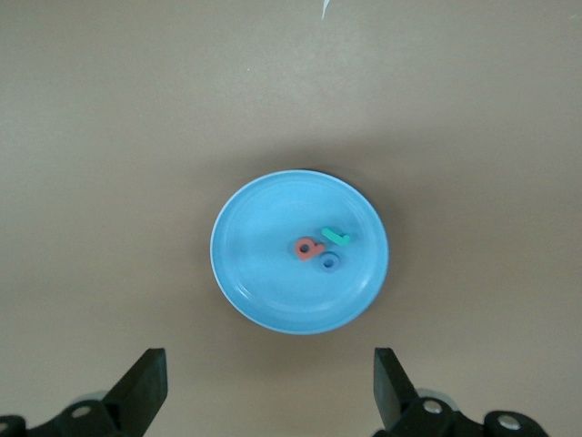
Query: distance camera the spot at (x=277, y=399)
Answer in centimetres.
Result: Roughly 48.5 cm.
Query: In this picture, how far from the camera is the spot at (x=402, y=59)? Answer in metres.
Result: Approximately 0.346 m.
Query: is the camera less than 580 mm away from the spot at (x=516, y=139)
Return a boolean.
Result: True
